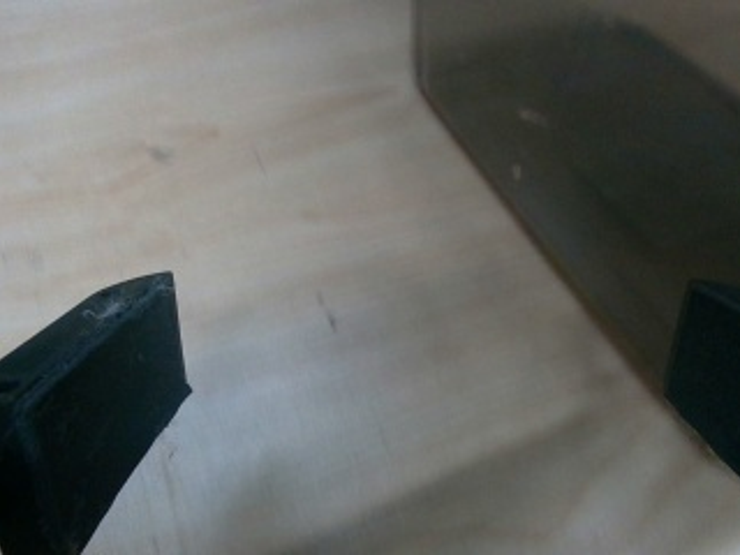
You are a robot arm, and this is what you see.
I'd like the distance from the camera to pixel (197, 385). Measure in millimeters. 131
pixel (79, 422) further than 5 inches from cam No
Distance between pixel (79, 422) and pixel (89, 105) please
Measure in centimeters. 17.0
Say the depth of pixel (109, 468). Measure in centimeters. 6.9
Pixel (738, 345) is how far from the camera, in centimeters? 7.1
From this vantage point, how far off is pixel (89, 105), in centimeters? 19.2
